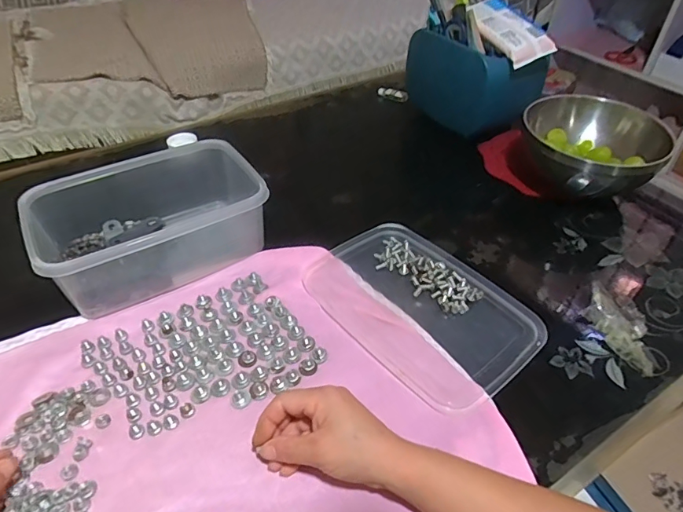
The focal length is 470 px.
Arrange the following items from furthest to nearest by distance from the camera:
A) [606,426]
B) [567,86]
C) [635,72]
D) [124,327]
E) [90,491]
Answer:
[635,72], [567,86], [124,327], [606,426], [90,491]

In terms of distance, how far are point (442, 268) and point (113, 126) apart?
930 mm

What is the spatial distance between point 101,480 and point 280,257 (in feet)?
0.91

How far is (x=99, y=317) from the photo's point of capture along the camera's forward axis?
50.2 cm

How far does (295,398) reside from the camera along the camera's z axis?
1.240 ft

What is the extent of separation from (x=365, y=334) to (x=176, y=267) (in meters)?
0.23

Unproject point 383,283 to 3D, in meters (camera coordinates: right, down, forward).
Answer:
(0.048, 0.032, 0.532)

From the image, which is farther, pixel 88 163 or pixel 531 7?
pixel 531 7

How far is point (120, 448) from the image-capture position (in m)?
0.40

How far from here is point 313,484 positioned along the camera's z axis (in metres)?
0.38

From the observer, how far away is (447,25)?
711 millimetres

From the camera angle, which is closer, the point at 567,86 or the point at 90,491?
the point at 90,491

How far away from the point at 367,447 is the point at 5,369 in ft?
1.17

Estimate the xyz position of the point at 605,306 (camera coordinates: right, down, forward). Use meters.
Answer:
(0.284, 0.055, 0.497)

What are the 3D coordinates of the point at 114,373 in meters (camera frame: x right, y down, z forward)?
(-0.217, 0.113, 0.451)

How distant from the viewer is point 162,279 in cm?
53.1

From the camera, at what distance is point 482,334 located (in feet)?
1.59

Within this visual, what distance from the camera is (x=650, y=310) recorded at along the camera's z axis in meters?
0.52

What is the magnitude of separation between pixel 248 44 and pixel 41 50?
49.3 centimetres

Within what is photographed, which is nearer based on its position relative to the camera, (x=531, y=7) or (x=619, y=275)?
(x=619, y=275)

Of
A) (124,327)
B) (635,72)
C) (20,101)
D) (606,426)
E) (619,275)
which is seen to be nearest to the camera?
(606,426)

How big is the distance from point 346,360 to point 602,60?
69.47 inches

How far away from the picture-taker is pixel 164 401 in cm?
42.9
